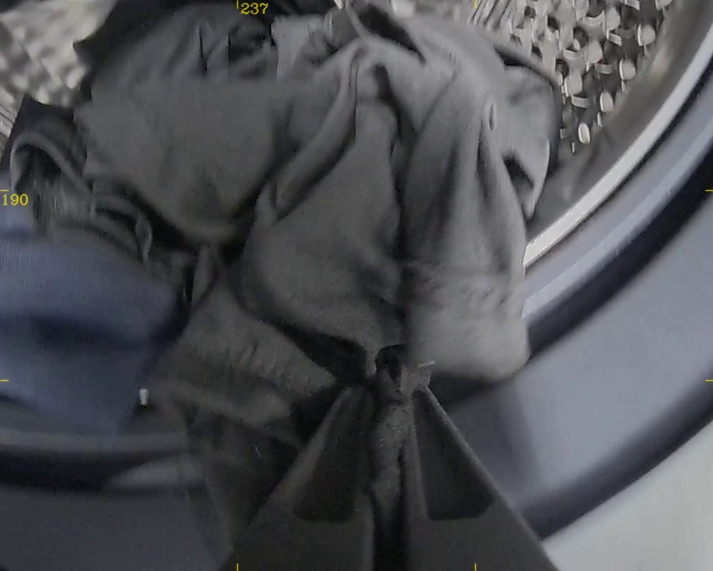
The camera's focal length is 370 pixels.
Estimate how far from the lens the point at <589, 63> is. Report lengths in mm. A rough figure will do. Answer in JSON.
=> {"value_mm": 197}
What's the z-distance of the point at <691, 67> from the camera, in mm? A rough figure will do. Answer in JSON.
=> {"value_mm": 74}
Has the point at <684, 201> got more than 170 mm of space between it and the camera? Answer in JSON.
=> {"value": false}
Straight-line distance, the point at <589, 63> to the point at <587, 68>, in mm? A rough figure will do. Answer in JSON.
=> {"value_mm": 4}
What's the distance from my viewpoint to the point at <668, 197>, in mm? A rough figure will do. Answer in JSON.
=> {"value_mm": 90}
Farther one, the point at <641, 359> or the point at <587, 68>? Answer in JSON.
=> {"value": "point at <587, 68>"}
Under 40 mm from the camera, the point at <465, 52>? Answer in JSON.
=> {"value": false}
